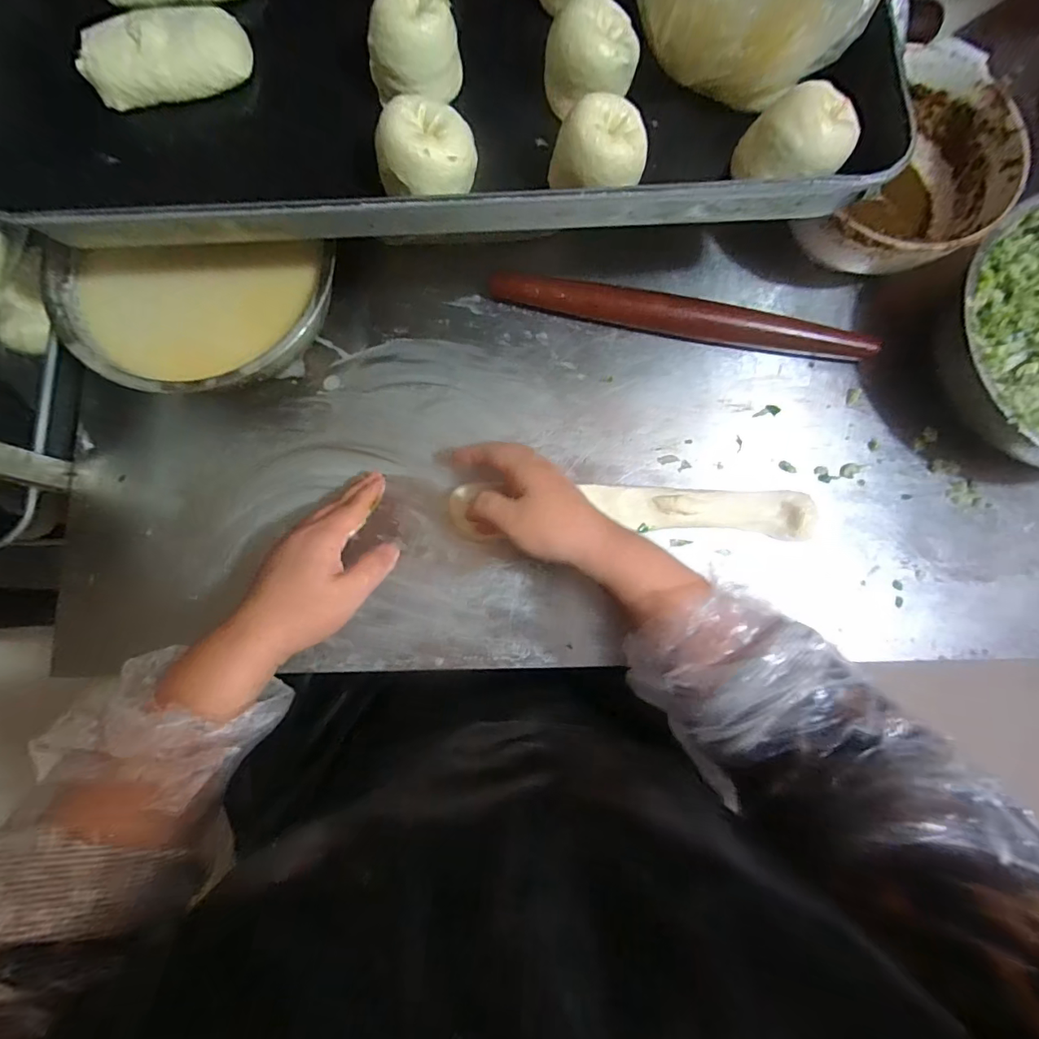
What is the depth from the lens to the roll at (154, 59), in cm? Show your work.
Opposite edges: (76, 68), (249, 40)
Real size across the line of sight ≈ 12.6 cm
Size in pixels = √((249 − 76)² + (68 − 40)²) = 175 px
Focal length ≈ 490 px
Distance = focal length × real size / size in pixels = 490 × 12.6 / 175 = 35.3 cm
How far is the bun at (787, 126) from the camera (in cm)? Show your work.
Opposite edges: (740, 139), (859, 138)
Real size across the line of sight ≈ 7.9 cm
Size in pixels = √((859 − 740)² + (139 − 138)²) = 119 px
Distance = focal length × real size / size in pixels = 490 × 7.9 / 119 = 32.5 cm
